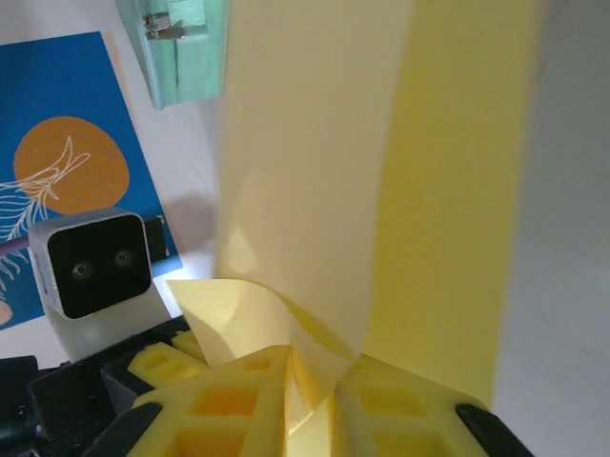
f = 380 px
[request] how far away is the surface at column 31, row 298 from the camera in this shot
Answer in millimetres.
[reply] 608 millimetres.
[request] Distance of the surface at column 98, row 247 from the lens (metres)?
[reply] 0.166 metres.
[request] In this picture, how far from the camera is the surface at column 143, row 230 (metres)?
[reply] 0.182 metres.
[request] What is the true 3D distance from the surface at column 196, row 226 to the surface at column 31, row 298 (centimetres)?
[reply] 28.8 centimetres.
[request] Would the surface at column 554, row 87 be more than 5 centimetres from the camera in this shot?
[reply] Yes.
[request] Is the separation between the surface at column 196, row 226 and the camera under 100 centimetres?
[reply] Yes.
